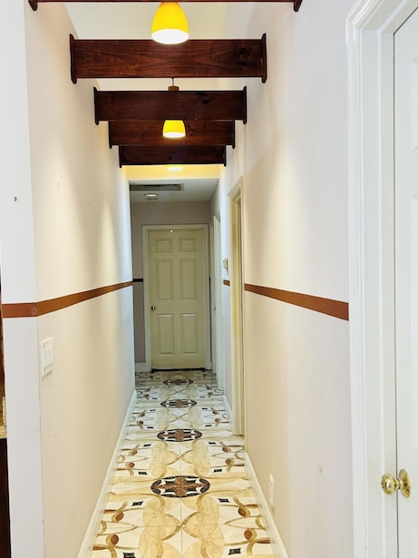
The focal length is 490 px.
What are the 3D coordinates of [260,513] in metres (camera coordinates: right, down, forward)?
(0.30, 1.37, 2.84)

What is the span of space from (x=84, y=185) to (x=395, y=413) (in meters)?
2.06

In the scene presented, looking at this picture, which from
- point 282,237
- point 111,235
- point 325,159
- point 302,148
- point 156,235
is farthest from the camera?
point 156,235

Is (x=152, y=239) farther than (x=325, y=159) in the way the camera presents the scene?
Yes

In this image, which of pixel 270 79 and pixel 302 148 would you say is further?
pixel 270 79

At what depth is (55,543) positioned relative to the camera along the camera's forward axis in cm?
181

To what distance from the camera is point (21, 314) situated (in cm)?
165

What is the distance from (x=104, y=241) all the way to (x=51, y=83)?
1.56 meters

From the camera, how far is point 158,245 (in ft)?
23.4

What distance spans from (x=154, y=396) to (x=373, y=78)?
4930 mm

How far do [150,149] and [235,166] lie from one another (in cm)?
101

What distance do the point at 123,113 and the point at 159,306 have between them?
4260 millimetres

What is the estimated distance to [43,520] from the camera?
5.52 ft

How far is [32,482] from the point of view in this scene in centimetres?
167

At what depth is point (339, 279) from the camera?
141 centimetres

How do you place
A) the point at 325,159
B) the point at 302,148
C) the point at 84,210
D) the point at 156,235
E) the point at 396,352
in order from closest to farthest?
1. the point at 396,352
2. the point at 325,159
3. the point at 302,148
4. the point at 84,210
5. the point at 156,235

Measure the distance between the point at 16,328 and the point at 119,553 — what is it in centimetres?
150

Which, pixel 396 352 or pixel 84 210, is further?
pixel 84 210

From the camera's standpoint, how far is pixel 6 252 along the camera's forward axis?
1.65 metres

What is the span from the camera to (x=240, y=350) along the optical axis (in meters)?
4.29

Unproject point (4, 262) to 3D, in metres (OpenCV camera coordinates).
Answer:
(-0.70, -0.06, 1.65)

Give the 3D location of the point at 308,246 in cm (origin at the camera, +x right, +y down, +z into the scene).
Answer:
(35, -11, 174)

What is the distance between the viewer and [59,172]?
2.07 m
